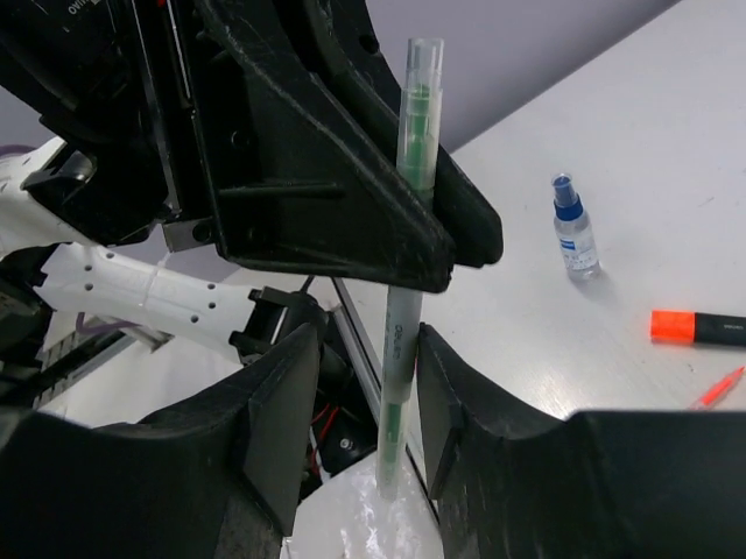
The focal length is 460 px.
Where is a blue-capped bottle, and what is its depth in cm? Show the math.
Location: (575, 231)
Opposite edges: (555, 231), (590, 222)
Apparent size = √((590 - 555)² + (231 - 222)²) = 36 px
True size ≈ 3.1 cm
Distance = focal length · true size / apparent size = 460 · 3.1 / 36 = 39.6 cm
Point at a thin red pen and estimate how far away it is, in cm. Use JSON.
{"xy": [720, 387], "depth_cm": 35.1}
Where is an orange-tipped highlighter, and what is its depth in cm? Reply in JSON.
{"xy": [701, 327], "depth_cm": 37.1}
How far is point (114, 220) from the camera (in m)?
0.246
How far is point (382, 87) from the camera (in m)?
0.132
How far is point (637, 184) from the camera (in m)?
0.501
